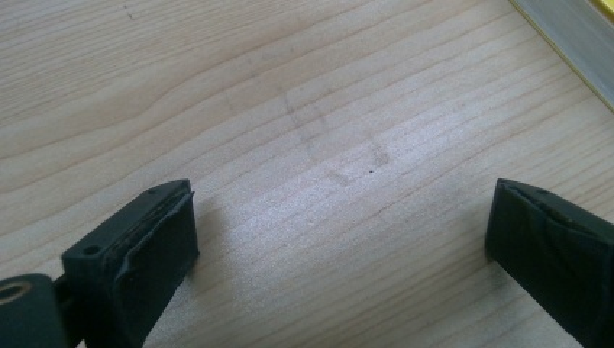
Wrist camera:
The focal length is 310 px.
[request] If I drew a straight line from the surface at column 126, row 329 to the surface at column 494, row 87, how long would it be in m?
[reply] 0.133 m.
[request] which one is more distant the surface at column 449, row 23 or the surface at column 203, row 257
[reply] The surface at column 449, row 23.
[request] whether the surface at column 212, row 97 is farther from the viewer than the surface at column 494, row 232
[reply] Yes.
